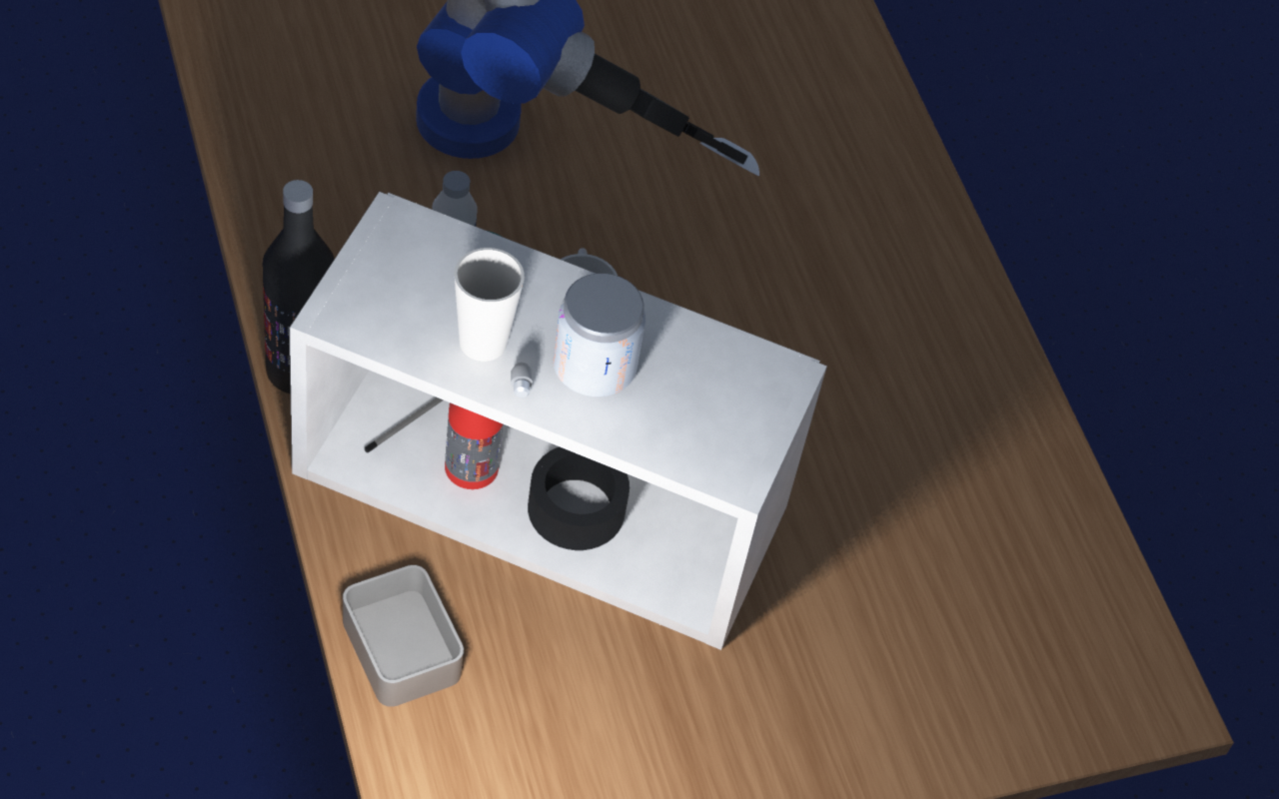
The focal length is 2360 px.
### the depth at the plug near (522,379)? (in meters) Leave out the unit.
2.33

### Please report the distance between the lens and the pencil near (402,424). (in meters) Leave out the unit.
2.59

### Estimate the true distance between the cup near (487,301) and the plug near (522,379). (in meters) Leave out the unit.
0.10

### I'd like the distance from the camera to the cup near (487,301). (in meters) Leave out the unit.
2.27

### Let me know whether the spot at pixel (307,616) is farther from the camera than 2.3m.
Yes.

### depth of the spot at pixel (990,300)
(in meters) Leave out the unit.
2.82

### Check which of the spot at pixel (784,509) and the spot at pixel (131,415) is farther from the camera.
spot at pixel (131,415)

